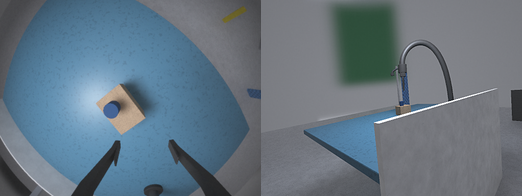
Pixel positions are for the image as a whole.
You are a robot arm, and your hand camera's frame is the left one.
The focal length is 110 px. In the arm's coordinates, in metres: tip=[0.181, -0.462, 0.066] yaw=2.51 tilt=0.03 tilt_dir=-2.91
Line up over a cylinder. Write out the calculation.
Cylinder: pixel (112, 109)
Spot straight below the gripper: (140, 117)
Error right in the image ≈ -0.060 m
Error up in the image ≈ 0.029 m
Image right, in the arm's axes = (cos(yaw), sin(yaw)) = (cos(2.51), sin(2.51)) = (-0.807, 0.590)
Image up, in the arm's axes = (-sin(yaw), cos(yaw)) = (-0.590, -0.807)
Move = error right × image right + error up × image up = -0.060 × (-0.807, 0.590) + 0.029 × (-0.590, -0.807) = (0.031, -0.059) m
Target = tip + move = (0.181, -0.462) + (0.031, -0.059) = (0.212, -0.521) m
Distance to move = √(0.031² + (-0.059)²) = 0.067 m
Lined up before the move (within 0.02 m)? 0.067 ≥ 0.02, so no
